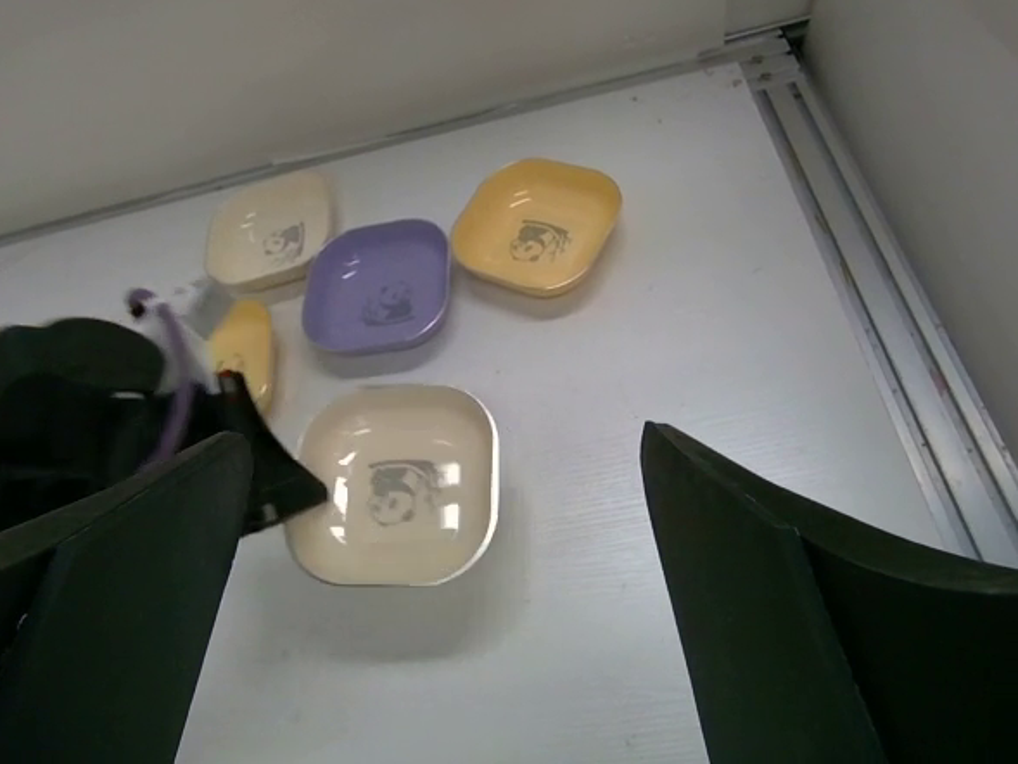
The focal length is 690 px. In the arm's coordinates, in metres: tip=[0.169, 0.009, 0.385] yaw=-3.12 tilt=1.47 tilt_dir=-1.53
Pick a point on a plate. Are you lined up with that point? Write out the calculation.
Plate: at (432, 514)
Going straight down, the gripper lands at: (610, 685)
Offset right in the image ≈ -0.105 m
Offset up in the image ≈ 0.108 m
Image right, in the arm's axes = (cos(yaw), sin(yaw)) = (cos(-3.12), sin(-3.12)) = (-1.000, -0.022)
Image up, in the arm's axes = (-sin(yaw), cos(yaw)) = (0.022, -1.000)
Move = offset right × image right + offset up × image up = -0.105 × (-1.000, -0.022) + 0.108 × (0.022, -1.000) = (0.107, -0.106) m
New position = tip + move = (0.169, 0.009) + (0.107, -0.106) = (0.276, -0.097) m
Distance to move = √(0.107² + (-0.106)²) = 0.151 m
Lined up (within 0.02 m)? 0.151 ≥ 0.02, so no
